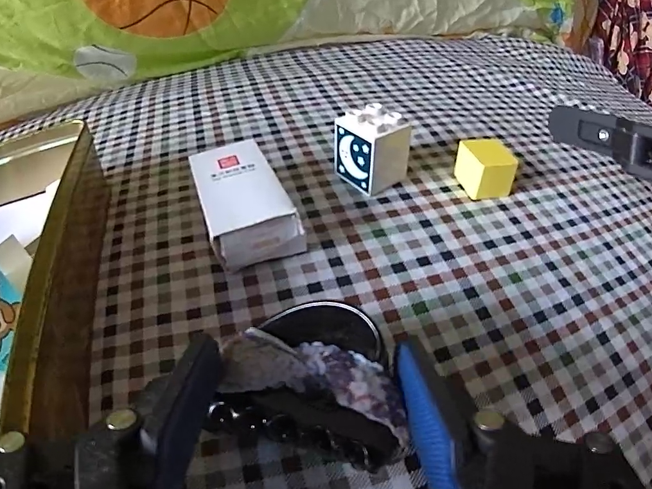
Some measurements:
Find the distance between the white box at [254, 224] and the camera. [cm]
16.8 centimetres
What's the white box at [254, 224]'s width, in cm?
3.9 centimetres
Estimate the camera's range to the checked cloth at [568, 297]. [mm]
161 millimetres
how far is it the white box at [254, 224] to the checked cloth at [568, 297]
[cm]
15.6 centimetres
